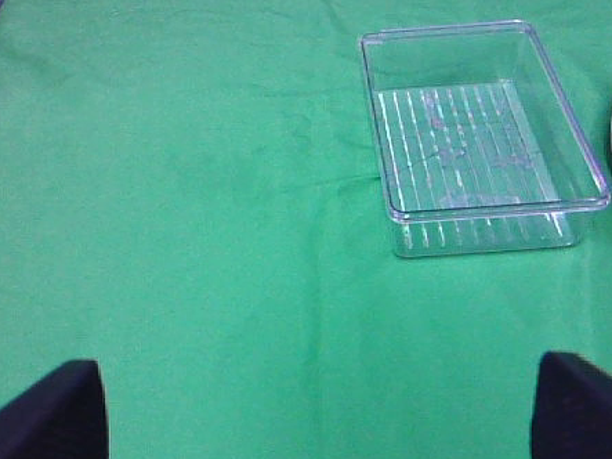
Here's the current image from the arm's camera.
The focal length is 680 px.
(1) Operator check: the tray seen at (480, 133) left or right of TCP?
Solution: Right
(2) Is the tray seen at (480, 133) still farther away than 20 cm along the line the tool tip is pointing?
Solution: Yes
